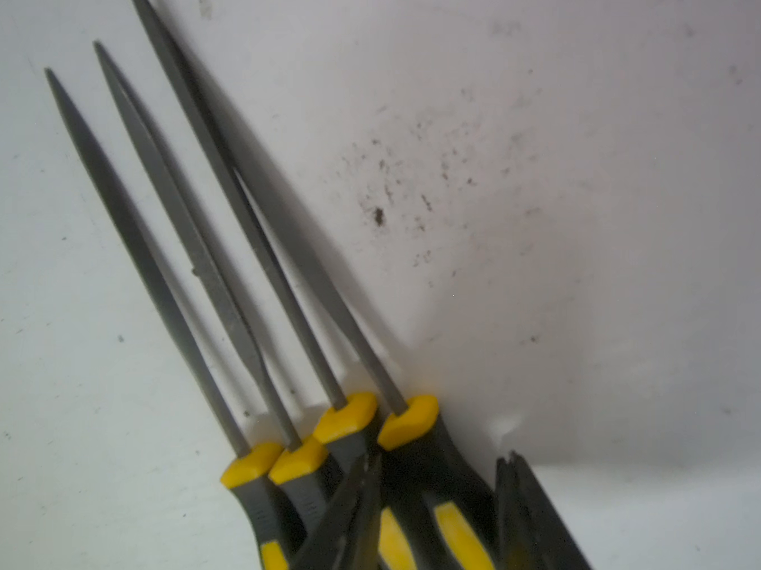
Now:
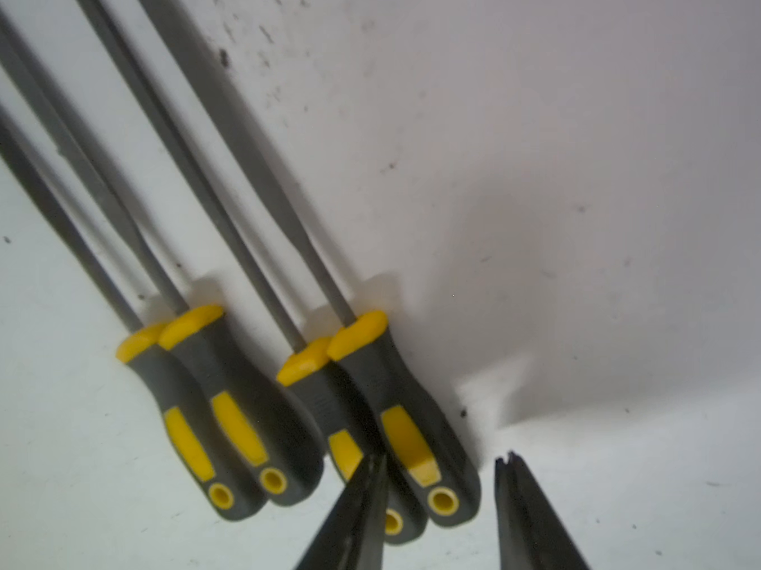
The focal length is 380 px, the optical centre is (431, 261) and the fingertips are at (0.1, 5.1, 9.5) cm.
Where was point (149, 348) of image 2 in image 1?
[257, 479]
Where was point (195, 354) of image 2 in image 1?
[304, 491]
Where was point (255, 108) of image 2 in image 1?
[391, 262]
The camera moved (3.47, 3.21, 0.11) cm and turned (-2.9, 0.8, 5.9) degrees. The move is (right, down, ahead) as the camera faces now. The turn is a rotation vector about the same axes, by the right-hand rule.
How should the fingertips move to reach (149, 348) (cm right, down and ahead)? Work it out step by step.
In image 1: (257, 479)
Lens distortion: small
Without the rotation = (257, 479) rotated by (2.9, -0.8, -5.9) degrees = (277, 472)
Disparity in x = 277 − 149 = 128 px
Pixels from centre = 277 − 431 = -154 px
Depth = (focal length × move right − pixels from centre × move ahead) / disparity = (380 × 3.47 − (-154) × 0.11) / 128 = (1318.6 − (-16.94)) / 128 = 1335.54 / 128 = 10.4 cm
Right of the camera = (x − centre x) × depth / focal length = (149 − 431) × 10.4 / 380 = -7.7 cm
Down from the camera = (y − centre y) × depth / focal length = (348 − 261) × 10.4 / 380 = 2.4 cm
From the fingertips = (right, down, depth) − fingertips = (-7.7, 2.4, 10.4) − (0.1, 5.1, 9.5) = (-7.8, -2.7, 0.9) cm
Between the fingers? no
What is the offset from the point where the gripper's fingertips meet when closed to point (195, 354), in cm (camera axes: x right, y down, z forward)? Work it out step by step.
In image 1: (304, 491)
Lens distortion: small
Without the rotation = (304, 491) rotated by (2.9, -0.8, -5.9) degrees = (325, 478)
Disparity in x = 325 − 195 = 130 px
Pixels from centre = 325 − 431 = -106 px
Depth = (focal length × move right − pixels from centre × move ahead) / disparity = (380 × 3.47 − (-106) × 0.11) / 130 = (1318.6 − (-11.66)) / 130 = 1330.26 / 130 = 10.2 cm
Right of the camera ≈ -6.4 cm
Down from the camera ≈ 2.3 cm
From the fingertips = (right, down, depth) − fingertips = (-6.4, 2.3, 10.2) − (0.1, 5.1, 9.5) = (-6.5, -2.8, 0.7) cm
Between the fingers? no
